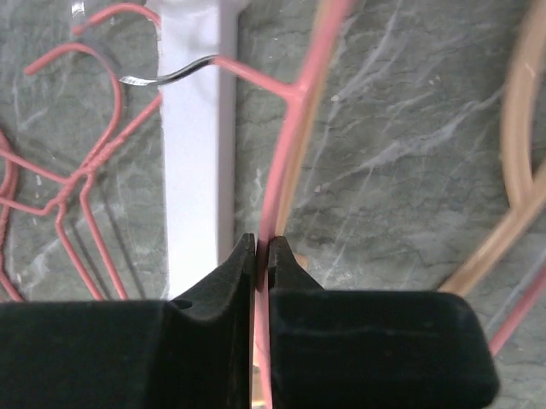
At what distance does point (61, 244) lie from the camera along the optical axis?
0.223 meters

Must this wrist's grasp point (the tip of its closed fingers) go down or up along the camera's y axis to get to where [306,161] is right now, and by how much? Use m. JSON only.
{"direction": "up", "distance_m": 0.036}

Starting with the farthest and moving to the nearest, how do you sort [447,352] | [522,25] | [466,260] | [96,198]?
[96,198] > [466,260] > [522,25] > [447,352]

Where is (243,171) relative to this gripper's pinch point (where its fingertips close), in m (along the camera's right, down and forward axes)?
(-0.015, -0.032, 0.023)

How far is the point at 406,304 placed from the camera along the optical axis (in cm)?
3.3

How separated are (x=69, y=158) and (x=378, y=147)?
0.182m

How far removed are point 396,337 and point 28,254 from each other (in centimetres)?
27.9

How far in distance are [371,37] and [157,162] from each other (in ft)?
0.414

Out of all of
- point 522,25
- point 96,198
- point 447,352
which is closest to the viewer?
point 447,352

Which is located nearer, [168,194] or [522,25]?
[522,25]

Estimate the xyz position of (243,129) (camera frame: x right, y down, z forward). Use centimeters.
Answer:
(-1.8, -3.7, 16.8)

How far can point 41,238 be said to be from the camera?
0.747 feet

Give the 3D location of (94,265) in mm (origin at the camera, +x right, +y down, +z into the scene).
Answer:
(-122, 42, 218)

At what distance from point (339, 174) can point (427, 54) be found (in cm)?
6.2

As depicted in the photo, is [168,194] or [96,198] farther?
[96,198]

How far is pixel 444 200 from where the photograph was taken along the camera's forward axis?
0.483 ft

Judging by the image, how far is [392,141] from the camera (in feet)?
0.488

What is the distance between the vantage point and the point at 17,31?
19.7 cm

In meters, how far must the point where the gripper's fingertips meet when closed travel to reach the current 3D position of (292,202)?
0.027

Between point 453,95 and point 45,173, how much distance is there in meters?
0.219

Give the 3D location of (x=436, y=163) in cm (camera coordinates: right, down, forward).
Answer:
(6.8, -1.7, 14.5)

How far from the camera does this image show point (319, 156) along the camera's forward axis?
6.28 inches

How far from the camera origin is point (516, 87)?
5.11 inches

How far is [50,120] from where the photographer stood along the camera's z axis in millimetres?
203

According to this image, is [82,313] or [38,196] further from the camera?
[38,196]

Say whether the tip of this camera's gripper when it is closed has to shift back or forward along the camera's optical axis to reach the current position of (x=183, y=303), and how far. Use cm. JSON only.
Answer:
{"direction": "back", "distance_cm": 7.6}

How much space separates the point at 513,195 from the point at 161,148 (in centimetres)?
17.1
